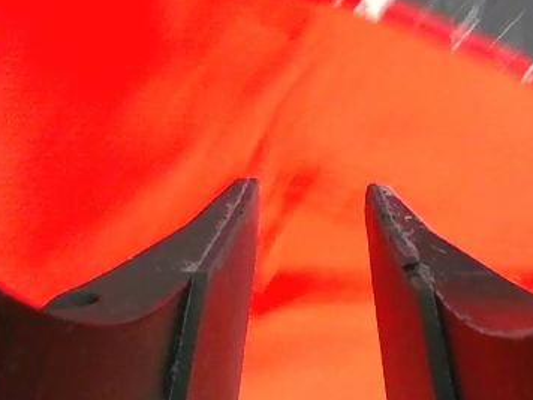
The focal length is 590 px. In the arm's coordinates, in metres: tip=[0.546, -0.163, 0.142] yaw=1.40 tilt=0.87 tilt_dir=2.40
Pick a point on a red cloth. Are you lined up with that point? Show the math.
Red cloth: pixel (59, 77)
Going straight down, the gripper lands at: (169, 125)
Error right in the picture ≈ -0.041 m
Error up in the picture ≈ 0.022 m
Picture right, in the arm's axes = (cos(yaw), sin(yaw)) = (cos(1.40), sin(1.40)) = (0.170, 0.985)
Picture up, in the arm's axes = (-sin(yaw), cos(yaw)) = (-0.985, 0.170)
Move = error right × picture right + error up × picture up = -0.041 × (0.170, 0.985) + 0.022 × (-0.985, 0.170) = (-0.029, -0.037) m
New position = tip + move = (0.546, -0.163) + (-0.029, -0.037) = (0.517, -0.200) m
Length of the move = √((-0.029)² + (-0.037)²) = 0.047 m
Lined up (within 0.02 m)? 0.047 ≥ 0.02, so no
